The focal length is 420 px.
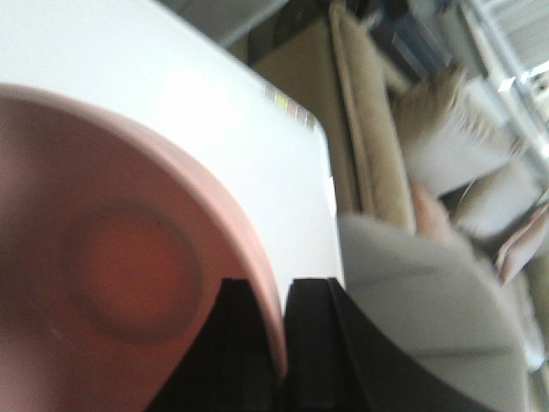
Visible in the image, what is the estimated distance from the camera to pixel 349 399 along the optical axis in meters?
0.071

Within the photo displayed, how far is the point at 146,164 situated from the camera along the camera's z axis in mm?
129

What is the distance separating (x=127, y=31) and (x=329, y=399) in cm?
53.6

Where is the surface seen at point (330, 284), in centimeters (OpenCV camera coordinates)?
(1.4, 2.2, 10.3)

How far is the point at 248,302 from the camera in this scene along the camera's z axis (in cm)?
9.5

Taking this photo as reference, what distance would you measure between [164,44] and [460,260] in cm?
64.4

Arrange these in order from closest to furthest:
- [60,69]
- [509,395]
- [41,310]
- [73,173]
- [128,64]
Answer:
[73,173], [41,310], [60,69], [128,64], [509,395]

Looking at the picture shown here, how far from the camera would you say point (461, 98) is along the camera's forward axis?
144.8 centimetres

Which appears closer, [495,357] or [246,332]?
[246,332]

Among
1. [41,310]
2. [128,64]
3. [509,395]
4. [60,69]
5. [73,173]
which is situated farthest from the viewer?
[509,395]

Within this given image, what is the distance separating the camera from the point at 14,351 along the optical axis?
14.8 centimetres

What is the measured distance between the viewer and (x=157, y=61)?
21.22 inches

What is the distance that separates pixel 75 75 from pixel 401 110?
1283 millimetres

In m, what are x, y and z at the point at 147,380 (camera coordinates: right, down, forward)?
(-0.045, 0.067, 0.155)

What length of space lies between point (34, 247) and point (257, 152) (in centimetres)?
50.2

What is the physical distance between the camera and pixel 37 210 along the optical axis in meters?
0.146

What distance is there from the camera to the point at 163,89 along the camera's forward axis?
529mm

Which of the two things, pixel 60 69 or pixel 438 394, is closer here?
pixel 438 394

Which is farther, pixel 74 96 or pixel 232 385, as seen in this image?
pixel 74 96

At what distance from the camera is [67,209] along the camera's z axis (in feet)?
0.494

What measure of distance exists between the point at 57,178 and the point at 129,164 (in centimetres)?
2.7

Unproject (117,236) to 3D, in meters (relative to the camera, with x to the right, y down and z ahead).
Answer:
(-0.057, 0.015, 0.155)
